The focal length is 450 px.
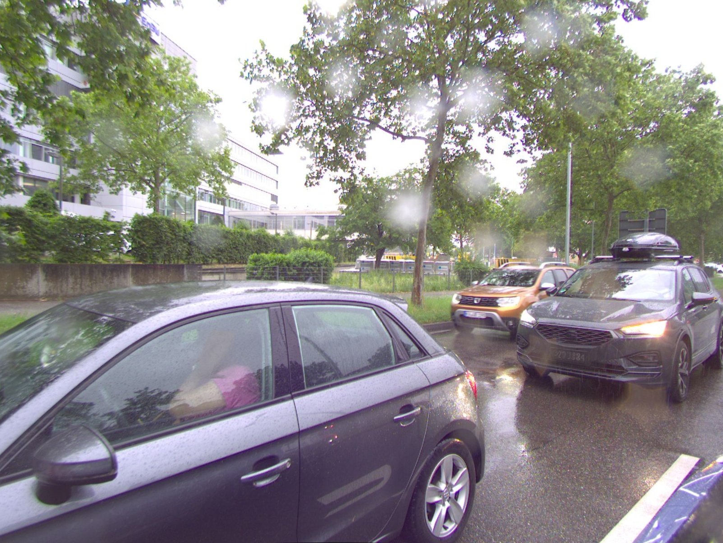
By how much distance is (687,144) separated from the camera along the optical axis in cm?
2021

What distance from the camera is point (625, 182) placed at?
2370 centimetres

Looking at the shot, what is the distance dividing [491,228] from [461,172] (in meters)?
37.3

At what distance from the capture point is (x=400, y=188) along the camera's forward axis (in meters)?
33.8

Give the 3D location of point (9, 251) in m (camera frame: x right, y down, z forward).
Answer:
(-11.44, -0.63, 13.86)

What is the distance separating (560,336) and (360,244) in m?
29.9

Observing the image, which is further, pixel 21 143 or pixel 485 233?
pixel 485 233

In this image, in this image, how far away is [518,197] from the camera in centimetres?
2711

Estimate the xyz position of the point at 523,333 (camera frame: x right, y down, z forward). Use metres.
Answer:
(2.14, 0.79, 6.15)

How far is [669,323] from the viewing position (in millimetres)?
5273

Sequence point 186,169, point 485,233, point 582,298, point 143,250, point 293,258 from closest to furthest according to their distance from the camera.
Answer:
point 582,298
point 143,250
point 293,258
point 186,169
point 485,233

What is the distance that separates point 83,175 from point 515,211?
26.4 metres

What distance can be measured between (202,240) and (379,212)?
66.9 ft

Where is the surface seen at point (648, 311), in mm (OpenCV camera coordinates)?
(3301, 442, 5411)

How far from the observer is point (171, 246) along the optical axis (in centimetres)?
1813

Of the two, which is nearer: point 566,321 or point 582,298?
point 566,321

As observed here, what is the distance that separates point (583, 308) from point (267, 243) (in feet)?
78.5

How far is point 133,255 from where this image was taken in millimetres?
16759

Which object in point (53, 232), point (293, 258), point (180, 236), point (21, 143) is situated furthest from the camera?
point (293, 258)

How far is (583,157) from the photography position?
77.9 ft

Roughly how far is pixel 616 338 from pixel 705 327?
70.9 inches

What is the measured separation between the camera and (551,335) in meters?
5.78

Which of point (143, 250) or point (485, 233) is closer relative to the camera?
point (143, 250)
